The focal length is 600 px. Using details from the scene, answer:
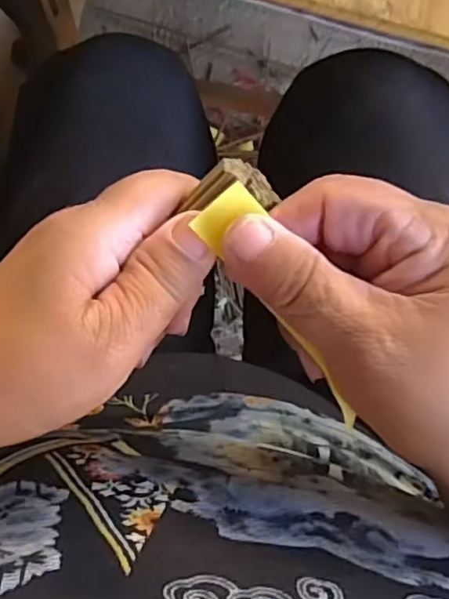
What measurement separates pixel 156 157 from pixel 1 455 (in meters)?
0.24

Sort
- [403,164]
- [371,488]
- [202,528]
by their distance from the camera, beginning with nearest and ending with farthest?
1. [202,528]
2. [371,488]
3. [403,164]

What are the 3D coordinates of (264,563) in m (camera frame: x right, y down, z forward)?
(0.011, 0.079, 0.185)

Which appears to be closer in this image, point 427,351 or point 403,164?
point 427,351

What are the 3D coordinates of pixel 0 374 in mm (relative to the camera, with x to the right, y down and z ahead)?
(-64, 21, 164)

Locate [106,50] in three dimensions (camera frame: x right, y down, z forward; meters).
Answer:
(-0.081, -0.169, 0.396)

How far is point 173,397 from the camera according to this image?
13.22 inches

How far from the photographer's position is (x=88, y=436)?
23.4cm

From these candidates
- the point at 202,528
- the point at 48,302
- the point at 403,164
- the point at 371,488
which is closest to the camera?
the point at 48,302

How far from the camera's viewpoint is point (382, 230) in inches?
7.06

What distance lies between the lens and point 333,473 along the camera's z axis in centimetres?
24.3

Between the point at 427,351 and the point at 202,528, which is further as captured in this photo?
the point at 202,528

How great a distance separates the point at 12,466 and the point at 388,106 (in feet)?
0.99

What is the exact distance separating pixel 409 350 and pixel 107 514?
0.10m

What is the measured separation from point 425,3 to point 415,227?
0.26 m

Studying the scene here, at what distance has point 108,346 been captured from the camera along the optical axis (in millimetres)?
171

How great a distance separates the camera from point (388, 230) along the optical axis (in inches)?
7.02

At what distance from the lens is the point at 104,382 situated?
0.17 metres

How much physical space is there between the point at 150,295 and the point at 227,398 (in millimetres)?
166

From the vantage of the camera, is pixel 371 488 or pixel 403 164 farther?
pixel 403 164

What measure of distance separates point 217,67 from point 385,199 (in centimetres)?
69.1

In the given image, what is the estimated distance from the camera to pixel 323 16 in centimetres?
37.9

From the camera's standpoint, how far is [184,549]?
18.4 centimetres
